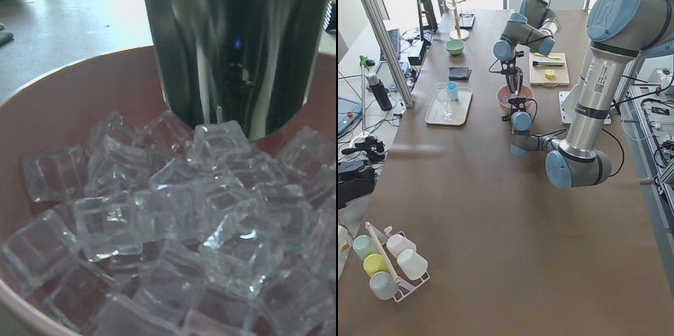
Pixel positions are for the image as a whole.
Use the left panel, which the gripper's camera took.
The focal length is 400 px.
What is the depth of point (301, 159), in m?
0.20
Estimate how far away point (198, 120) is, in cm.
21.2
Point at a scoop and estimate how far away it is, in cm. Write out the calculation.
Position in the image: (236, 58)
Endpoints: (158, 64), (313, 64)
Size in pixels = 313 - 158 = 155 px
Actual size ~ 7.7 cm
Depth = focal length * actual size / size in pixels = 400 * 7.7 / 155 = 19.9 cm
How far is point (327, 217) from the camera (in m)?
0.14
